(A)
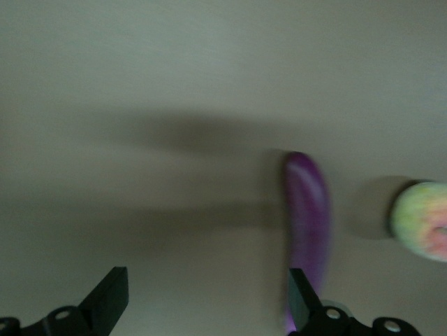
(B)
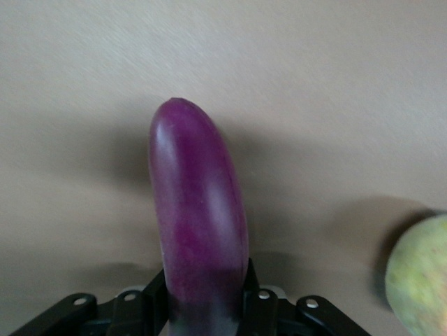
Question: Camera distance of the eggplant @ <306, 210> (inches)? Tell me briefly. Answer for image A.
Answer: The eggplant @ <306, 210> sits 10.2 in from the camera.

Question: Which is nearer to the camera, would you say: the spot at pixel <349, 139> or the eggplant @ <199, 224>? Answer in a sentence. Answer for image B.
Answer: Of the spot at pixel <349, 139> and the eggplant @ <199, 224>, the lower depth value goes to the eggplant @ <199, 224>.

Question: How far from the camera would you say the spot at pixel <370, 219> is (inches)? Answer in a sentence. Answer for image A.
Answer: The spot at pixel <370, 219> lies at roughly 12.2 in from the camera.

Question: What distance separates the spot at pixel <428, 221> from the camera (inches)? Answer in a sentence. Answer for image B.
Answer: From where the picture was taken, the spot at pixel <428, 221> is about 6.3 in away.

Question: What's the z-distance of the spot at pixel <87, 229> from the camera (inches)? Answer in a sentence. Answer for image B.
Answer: The distance between the lens and the spot at pixel <87, 229> is 5.7 in.

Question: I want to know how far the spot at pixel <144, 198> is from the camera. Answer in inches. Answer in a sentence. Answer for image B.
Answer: From the lens, the spot at pixel <144, 198> is about 5.7 in away.

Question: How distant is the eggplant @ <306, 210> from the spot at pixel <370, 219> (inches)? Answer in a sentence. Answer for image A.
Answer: Taking depth into account, the spot at pixel <370, 219> and the eggplant @ <306, 210> are 4.1 in apart.

